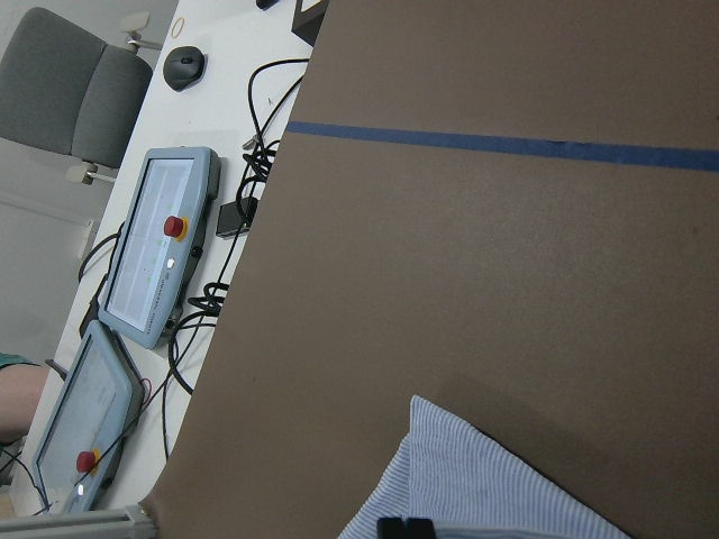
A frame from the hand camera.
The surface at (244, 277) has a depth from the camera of 18.5 inches.
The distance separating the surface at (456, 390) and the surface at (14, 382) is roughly 46.8 inches.
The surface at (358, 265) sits 14.7 inches from the camera.
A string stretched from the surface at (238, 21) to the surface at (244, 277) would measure 22.2 inches.
